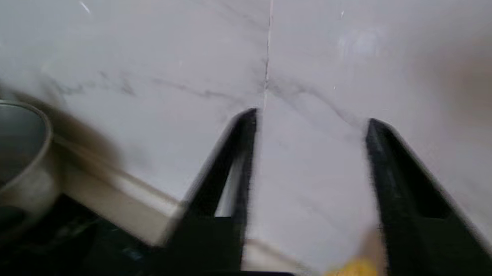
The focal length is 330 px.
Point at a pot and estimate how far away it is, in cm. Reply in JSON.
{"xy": [8, 184], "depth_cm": 45.0}
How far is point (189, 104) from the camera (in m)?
0.383
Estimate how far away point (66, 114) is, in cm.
53.3
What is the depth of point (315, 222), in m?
0.406
